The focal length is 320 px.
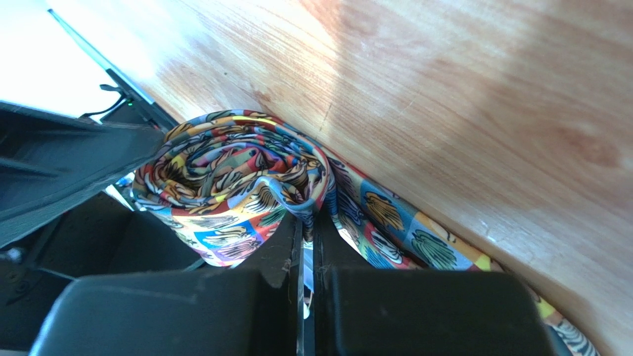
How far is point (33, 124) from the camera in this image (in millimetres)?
128

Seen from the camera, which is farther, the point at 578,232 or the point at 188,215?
the point at 188,215

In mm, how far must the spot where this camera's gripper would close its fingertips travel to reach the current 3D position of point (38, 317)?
149

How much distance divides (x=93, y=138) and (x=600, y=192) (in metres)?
0.153

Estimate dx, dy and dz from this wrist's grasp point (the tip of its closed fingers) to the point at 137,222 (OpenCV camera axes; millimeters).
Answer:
(-112, 12, 55)

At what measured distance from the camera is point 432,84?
6.2 centimetres

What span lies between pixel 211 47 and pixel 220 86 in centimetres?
3.1

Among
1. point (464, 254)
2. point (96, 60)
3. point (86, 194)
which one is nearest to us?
point (464, 254)

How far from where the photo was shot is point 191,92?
0.225 metres

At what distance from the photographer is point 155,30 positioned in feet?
0.585

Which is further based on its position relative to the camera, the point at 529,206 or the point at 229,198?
the point at 229,198

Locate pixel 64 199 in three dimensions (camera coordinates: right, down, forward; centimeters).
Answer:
(-8.9, 0.8, 11.4)

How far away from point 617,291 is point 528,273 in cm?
1.9

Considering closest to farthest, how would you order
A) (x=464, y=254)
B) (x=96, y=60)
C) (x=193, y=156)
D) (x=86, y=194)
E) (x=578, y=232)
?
(x=578, y=232) → (x=464, y=254) → (x=86, y=194) → (x=193, y=156) → (x=96, y=60)

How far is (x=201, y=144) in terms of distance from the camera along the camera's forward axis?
0.463ft

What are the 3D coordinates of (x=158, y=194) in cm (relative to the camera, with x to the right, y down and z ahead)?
(-6.3, 0.7, 13.0)

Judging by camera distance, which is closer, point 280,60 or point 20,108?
point 280,60

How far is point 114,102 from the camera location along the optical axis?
0.507m

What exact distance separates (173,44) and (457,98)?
6.38 inches

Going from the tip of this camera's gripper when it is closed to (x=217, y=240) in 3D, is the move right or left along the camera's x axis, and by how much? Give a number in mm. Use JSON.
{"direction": "left", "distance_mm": 39}

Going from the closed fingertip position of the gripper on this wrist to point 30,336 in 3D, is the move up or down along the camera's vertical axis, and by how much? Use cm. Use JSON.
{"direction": "down", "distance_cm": 6.2}

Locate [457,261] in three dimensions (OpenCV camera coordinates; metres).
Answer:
(0.044, 0.026, 0.097)

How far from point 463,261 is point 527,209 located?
3.3cm

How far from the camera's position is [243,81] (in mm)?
135

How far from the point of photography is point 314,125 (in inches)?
4.55

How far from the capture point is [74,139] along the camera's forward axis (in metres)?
0.125

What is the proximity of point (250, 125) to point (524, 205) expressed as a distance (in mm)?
105
